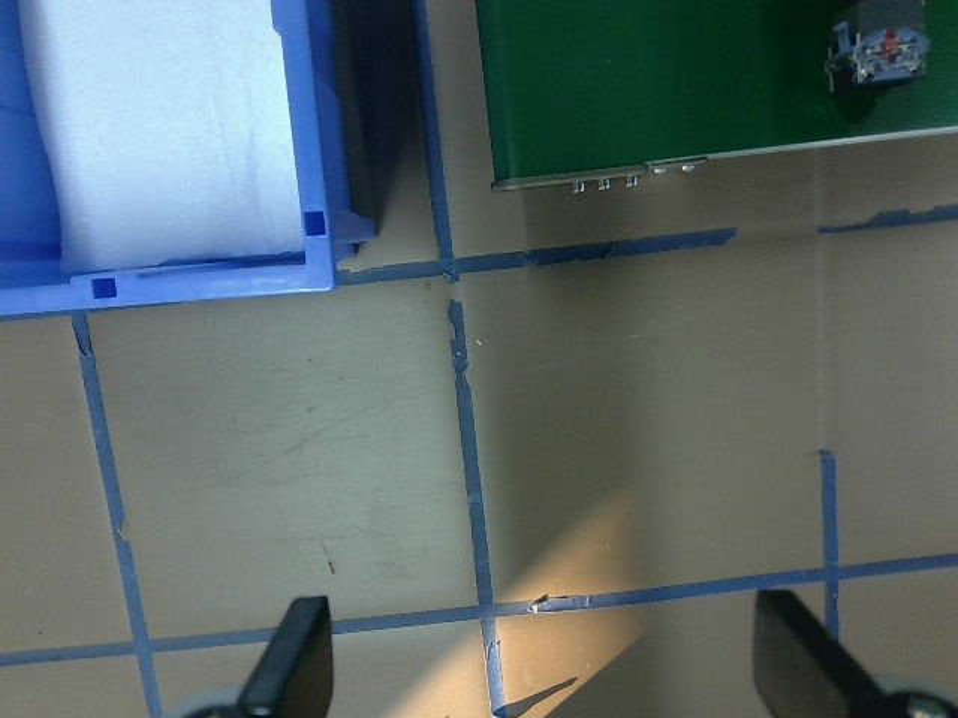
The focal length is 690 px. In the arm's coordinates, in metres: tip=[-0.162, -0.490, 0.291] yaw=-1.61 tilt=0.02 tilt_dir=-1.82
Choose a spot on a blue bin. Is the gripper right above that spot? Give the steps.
Blue bin: pixel (35, 287)
Going straight down, the gripper lands at: (494, 395)
Offset right in the image ≈ -0.205 m
Offset up in the image ≈ 0.077 m
Image right, in the arm's axes = (cos(yaw), sin(yaw)) = (cos(-1.61), sin(-1.61)) = (-0.039, -0.999)
Image up, in the arm's axes = (-sin(yaw), cos(yaw)) = (0.999, -0.039)
Move = offset right × image right + offset up × image up = -0.205 × (-0.039, -0.999) + 0.077 × (0.999, -0.039) = (0.085, 0.202) m
Target = tip + move = (-0.162, -0.490) + (0.085, 0.202) = (-0.077, -0.288) m
Distance to move = √(0.085² + 0.202²) = 0.219 m
Lined up (within 0.02 m)? 0.219 ≥ 0.02, so no
